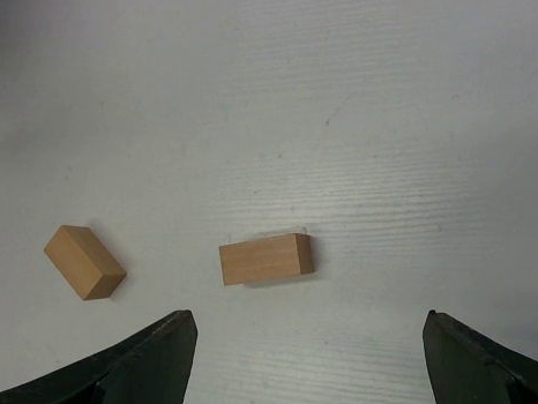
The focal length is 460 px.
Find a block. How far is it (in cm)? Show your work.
Location: (75, 251)
Opposite edges: (58, 230), (111, 294)
Size in pixels = √((111 - 58)² + (294 - 230)²) = 83 px
Physical size ≈ 5.6 cm
Depth = focal length · physical size / size in pixels = 460 · 5.6 / 83 = 31.0 cm
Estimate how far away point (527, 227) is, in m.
0.242
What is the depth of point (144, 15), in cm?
31.8
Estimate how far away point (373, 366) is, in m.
0.267
